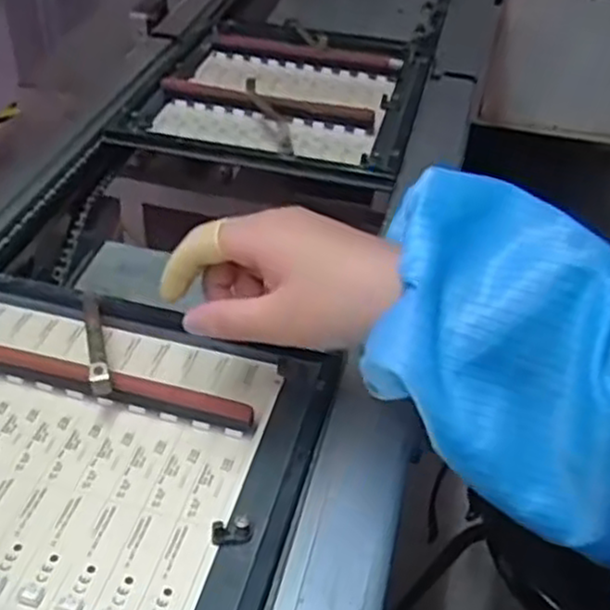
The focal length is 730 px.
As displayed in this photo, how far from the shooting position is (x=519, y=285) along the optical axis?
1.099ft

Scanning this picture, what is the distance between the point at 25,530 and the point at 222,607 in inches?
4.35

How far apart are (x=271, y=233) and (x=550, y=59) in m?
1.560

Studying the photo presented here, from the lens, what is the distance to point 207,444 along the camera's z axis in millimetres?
409

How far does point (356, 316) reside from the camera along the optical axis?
345 millimetres

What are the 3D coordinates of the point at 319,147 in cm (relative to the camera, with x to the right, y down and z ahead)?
(1.1, -14.2, 69.6)

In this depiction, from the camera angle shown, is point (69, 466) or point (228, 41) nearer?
point (69, 466)

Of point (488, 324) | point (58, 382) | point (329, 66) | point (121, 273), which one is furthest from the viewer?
point (329, 66)

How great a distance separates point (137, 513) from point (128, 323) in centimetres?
15.5

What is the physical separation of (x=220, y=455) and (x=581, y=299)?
20.3cm

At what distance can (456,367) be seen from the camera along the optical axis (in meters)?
0.333

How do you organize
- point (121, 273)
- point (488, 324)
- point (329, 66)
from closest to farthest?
point (488, 324)
point (121, 273)
point (329, 66)

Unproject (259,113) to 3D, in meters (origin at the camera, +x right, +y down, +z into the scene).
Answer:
(-0.046, -0.178, 0.715)

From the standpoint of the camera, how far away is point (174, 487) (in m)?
0.383

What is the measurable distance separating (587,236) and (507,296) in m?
0.050

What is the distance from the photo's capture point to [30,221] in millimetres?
586

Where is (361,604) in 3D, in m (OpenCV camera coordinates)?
(0.026, 0.139, 0.328)

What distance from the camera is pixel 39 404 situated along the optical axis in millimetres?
421

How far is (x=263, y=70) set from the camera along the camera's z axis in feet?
2.660

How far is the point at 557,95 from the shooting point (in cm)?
179.0

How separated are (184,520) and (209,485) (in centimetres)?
2.6

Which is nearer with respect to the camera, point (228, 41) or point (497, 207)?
point (497, 207)

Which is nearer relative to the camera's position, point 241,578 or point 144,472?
point 241,578
